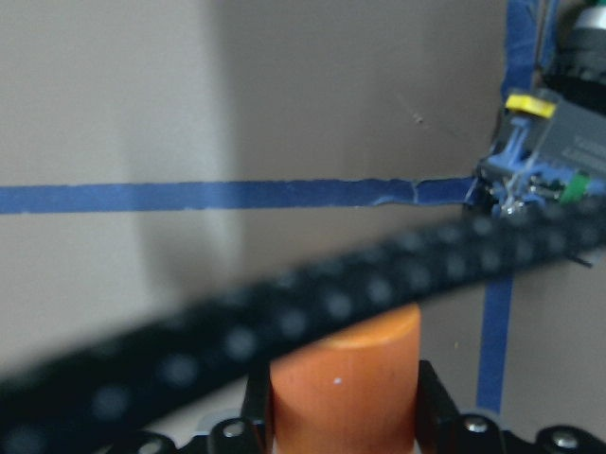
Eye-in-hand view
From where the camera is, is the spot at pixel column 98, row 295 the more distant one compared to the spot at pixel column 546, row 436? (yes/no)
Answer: Yes
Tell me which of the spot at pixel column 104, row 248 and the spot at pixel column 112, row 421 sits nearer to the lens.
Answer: Pretty sure it's the spot at pixel column 112, row 421.
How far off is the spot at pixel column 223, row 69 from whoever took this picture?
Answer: 16.0 centimeters.
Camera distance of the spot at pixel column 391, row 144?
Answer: Somewhere near 16.4 centimeters.
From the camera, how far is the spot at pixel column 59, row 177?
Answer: That's 17.5 centimeters.
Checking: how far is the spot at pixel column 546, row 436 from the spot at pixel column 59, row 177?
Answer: They're about 18.4 centimeters apart.
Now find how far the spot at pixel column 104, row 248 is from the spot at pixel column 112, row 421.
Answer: They're about 7.7 centimeters apart.
